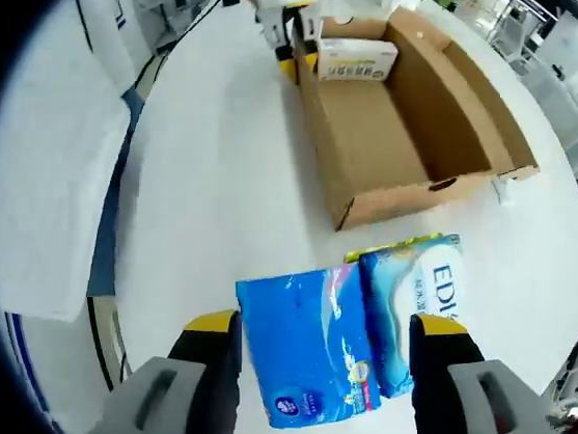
Operator: I'm trying to tell which is farther from the camera, the surface at (x=319, y=65) or the surface at (x=184, y=211).
Robot: The surface at (x=319, y=65)
Operator: Range to the surface at (x=223, y=357)?
Robot: 2.6 inches
Operator: For this image, is the surface at (x=143, y=325) less than 6 inches away from the camera?
Robot: No
Operator: I need to know which of the surface at (x=242, y=266) and the surface at (x=161, y=138) is farther from the camera.
Robot: The surface at (x=161, y=138)
Operator: Can you tell how far the surface at (x=360, y=250) is from the camera?
Robot: 8.9 inches
